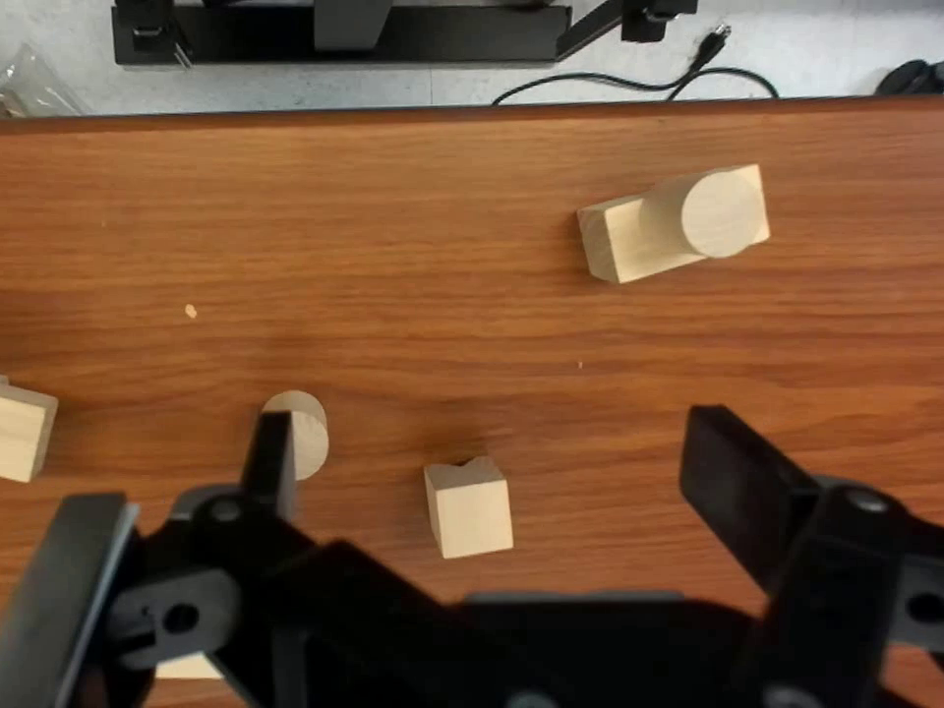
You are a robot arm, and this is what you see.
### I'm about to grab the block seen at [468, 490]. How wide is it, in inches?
It measures about 1.3 in.

